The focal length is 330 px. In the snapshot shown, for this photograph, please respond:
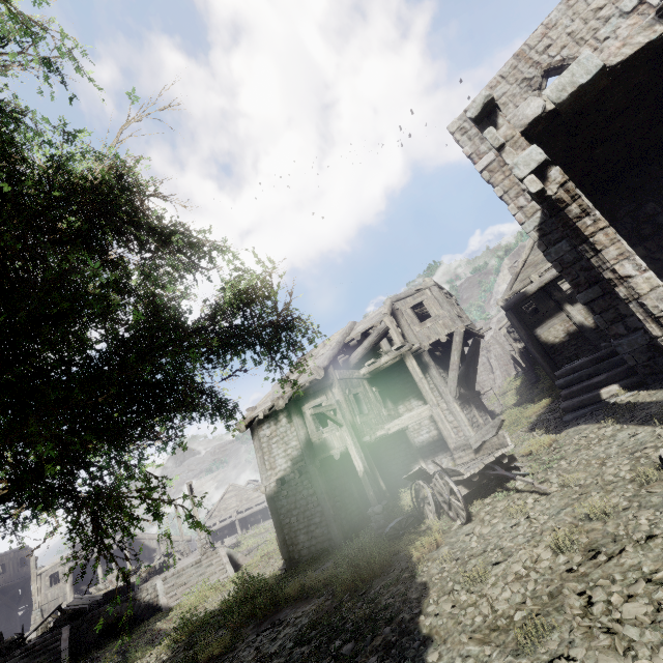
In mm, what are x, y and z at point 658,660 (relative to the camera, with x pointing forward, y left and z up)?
(2602, -2565, -2581)

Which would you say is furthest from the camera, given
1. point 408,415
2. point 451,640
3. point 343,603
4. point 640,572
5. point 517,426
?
point 517,426

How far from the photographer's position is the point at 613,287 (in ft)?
19.4

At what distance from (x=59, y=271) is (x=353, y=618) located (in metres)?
7.16

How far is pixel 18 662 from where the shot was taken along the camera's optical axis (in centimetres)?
1588

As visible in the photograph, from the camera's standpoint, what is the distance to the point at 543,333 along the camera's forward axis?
20.4 metres

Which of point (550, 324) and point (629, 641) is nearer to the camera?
point (629, 641)

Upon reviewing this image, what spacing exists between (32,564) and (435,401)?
3258 cm

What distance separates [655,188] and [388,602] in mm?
11925

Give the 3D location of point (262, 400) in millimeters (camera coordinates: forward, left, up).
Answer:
(16438, 3416, -3416)

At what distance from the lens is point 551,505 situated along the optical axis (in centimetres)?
596

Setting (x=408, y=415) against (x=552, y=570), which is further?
(x=408, y=415)

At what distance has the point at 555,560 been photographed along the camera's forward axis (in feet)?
14.6

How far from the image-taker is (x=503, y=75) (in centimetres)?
1139

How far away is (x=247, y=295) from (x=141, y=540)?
139 ft

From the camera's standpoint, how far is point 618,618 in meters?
3.14

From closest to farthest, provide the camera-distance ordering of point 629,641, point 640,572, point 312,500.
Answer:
point 629,641 < point 640,572 < point 312,500

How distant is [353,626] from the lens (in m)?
5.72

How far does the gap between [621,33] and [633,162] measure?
3718mm

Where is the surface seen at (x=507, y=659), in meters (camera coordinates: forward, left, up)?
(3.39, -1.80, -3.36)

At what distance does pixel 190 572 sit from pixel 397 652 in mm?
21451

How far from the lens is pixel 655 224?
891 centimetres

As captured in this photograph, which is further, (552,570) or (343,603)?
(343,603)
